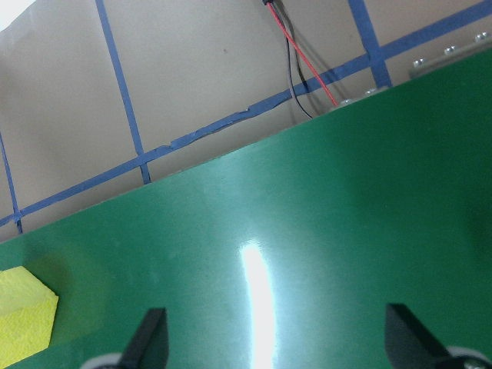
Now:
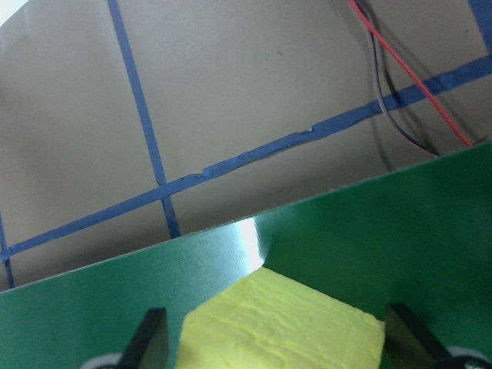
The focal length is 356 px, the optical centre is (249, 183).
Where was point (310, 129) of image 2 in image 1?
[246, 109]
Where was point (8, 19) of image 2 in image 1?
[15, 18]
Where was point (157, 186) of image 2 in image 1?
[136, 156]
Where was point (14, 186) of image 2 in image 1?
[23, 159]
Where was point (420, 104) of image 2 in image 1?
[320, 91]
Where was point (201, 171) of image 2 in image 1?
[170, 143]
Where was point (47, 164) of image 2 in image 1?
[50, 140]
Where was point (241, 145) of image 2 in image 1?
[198, 122]
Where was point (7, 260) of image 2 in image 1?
[18, 221]
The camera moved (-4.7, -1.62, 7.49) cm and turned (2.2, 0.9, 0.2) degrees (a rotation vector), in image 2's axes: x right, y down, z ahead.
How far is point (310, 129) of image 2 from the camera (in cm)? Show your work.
Same point in image 1: (246, 109)
Lens distortion: small
Without the rotation = (246, 109) rotated by (-2.2, -0.9, -0.2) degrees = (240, 123)
Shift in x = 240 - 310 = -70 px
Pixels from centre = 240 - 249 = -9 px
Depth = (focal length × move right - pixels from centre × move ahead) / shift = (356 × (-4.7) - (-9) × 7.49) / (-70) = (-1673.2 - (-67.41)) / (-70) = -1605.79 / (-70) = 22.9 cm
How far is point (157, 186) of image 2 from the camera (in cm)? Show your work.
Same point in image 1: (136, 156)
Lens distortion: small
Without the rotation = (136, 156) rotated by (-2.2, -0.9, -0.2) degrees = (130, 170)
Shift in x = 130 - 157 = -27 px
Pixels from centre = 130 - 249 = -119 px
Depth = (focal length × move right - pixels from centre × move ahead) / shift = (356 × (-4.7) - (-119) × 7.49) / (-27) = (-1673.2 - (-891.31)) / (-27) = -781.89 / (-27) = 29.0 cm
